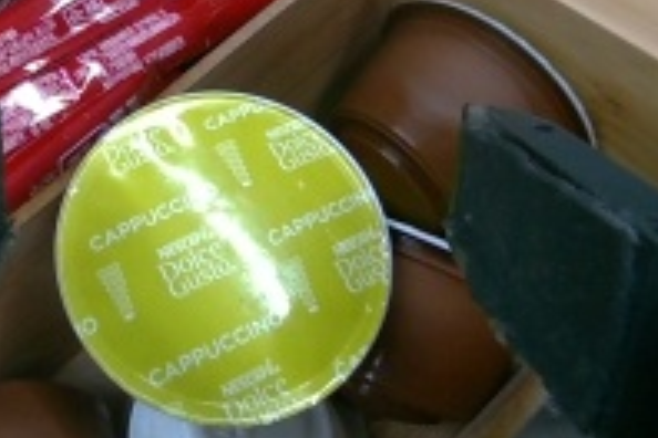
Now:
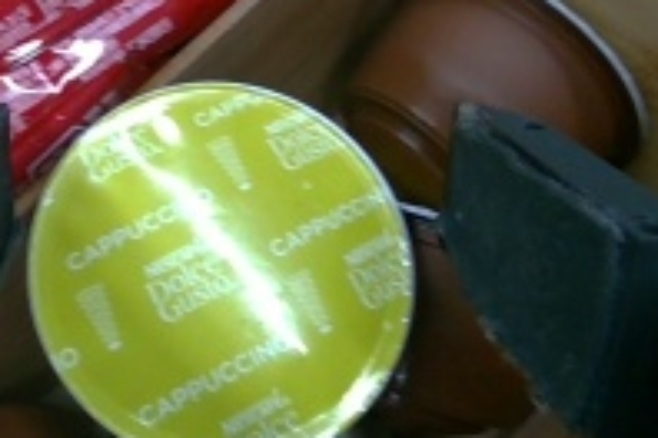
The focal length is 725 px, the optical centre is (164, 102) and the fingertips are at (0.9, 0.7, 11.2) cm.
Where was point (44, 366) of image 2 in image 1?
[64, 339]
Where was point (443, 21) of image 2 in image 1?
[424, 52]
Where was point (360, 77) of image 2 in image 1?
[348, 100]
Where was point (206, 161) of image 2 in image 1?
[214, 160]
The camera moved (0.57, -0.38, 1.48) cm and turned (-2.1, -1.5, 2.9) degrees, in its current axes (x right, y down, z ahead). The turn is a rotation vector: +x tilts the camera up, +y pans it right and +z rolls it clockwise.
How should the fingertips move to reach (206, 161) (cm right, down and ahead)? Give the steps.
Match in image 1: (214, 160)
Lens distortion: small
With the camera's turn undone = (214, 160) rotated by (2.1, 1.5, -2.9) degrees = (235, 130)
Disparity in y = 130 − 161 = -31 px
Pixels from centre = 130 − 102 = 28 px
Depth = (focal length × move down − pixels from centre × move ahead) / disparity = (725 × (-0.38) − 28 × 1.48) / (-31) = (-275.5 − 41.44) / (-31) = -316.94 / (-31) = 10.2 cm
Right of the camera = (x − centre x) × depth / focal length = (206 − 164) × 10.2 / 725 = 0.6 cm
Down from the camera = (y − centre y) × depth / focal length = (161 − 102) × 10.2 / 725 = 0.8 cm
From the fingertips = (right, down, depth) − fingertips = (0.6, 0.8, 10.2) − (0.9, 0.7, 11.2) = (-0.3, 0.1, -1.0) cm
Would the fingertips close on that exact spot? yes
